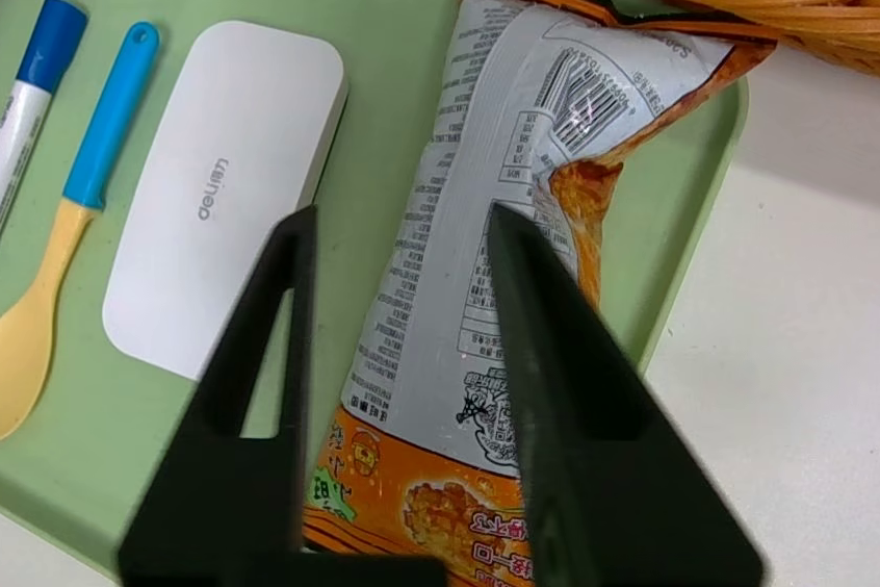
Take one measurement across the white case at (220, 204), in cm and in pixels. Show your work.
True size ≈ 12.9 cm
Endpoints: (162, 368), (282, 32)
Size in the image = √((282 - 162)² + (368 - 32)²) = 357 px
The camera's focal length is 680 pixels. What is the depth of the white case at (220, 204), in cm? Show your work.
Depth = focal length × true size / size in the image = 680 × 12.9 / 357 = 24.6 cm
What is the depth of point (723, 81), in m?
0.194
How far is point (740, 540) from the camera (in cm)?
7.0
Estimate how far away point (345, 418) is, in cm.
20.8
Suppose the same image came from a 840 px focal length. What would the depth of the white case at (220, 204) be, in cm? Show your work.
Depth = focal length × true size / size in the image = 840 × 12.9 / 357 = 30.4 cm
